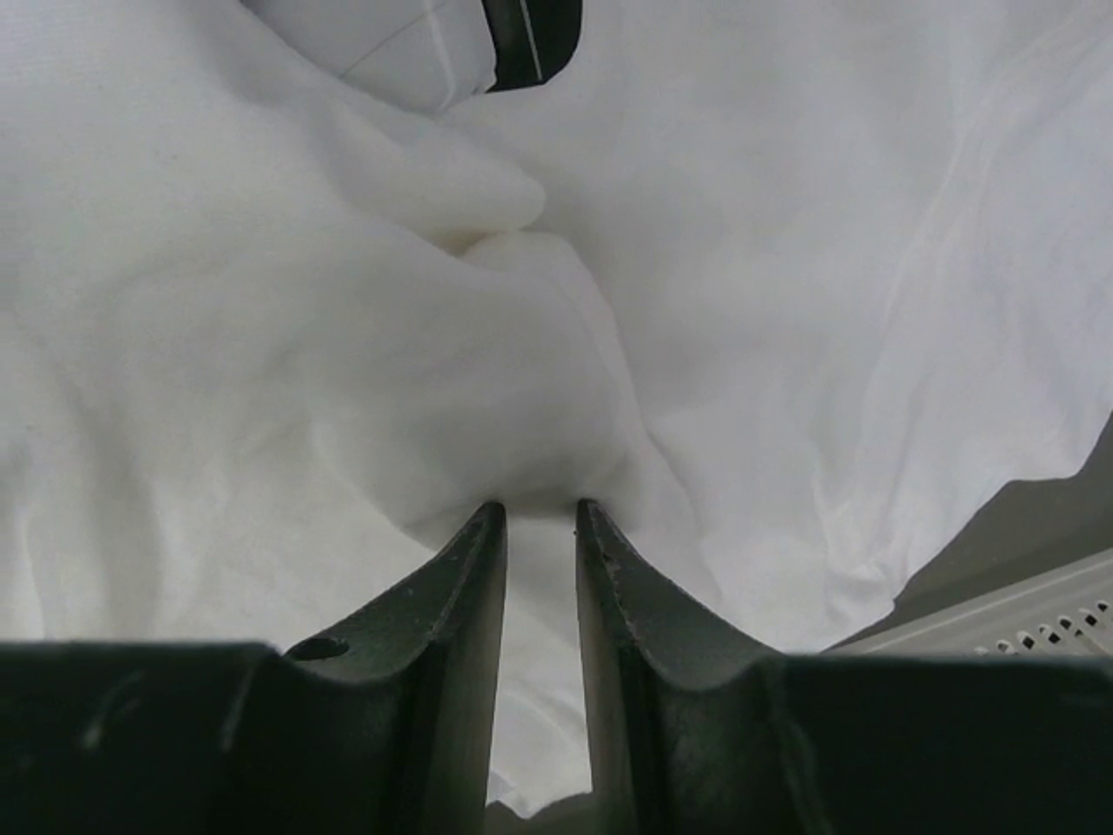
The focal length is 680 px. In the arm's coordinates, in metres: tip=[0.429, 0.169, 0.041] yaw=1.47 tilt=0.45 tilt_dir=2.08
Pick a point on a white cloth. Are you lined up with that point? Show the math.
White cloth: pixel (296, 340)
Spot straight below the gripper: (527, 494)
Error right in the image ≈ -0.041 m
Error up in the image ≈ 0.046 m
Image right, in the arm's axes = (cos(yaw), sin(yaw)) = (cos(1.47), sin(1.47)) = (0.101, 0.995)
Image up, in the arm's axes = (-sin(yaw), cos(yaw)) = (-0.995, 0.101)
Move = error right * image right + error up * image up = -0.041 * (0.101, 0.995) + 0.046 * (-0.995, 0.101) = (-0.050, -0.036) m
Target = tip + move = (0.429, 0.169) + (-0.050, -0.036) = (0.379, 0.133) m
Length of the move = sqrt((-0.050)^2 + (-0.036)^2) = 0.062 m
Lined up (within 0.02 m)? 0.062 >= 0.02, so no
